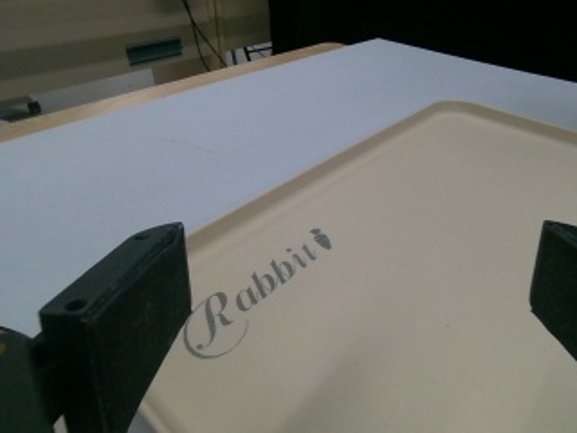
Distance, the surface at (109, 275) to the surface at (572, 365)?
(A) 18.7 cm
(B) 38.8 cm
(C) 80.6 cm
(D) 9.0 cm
A
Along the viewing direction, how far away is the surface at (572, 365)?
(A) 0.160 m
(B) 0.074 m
A
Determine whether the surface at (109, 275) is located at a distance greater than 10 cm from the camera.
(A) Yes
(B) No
B
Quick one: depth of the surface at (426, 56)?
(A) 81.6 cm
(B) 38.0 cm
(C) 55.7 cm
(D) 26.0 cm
C
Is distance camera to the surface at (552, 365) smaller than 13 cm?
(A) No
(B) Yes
A
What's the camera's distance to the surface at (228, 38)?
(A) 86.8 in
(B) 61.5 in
B
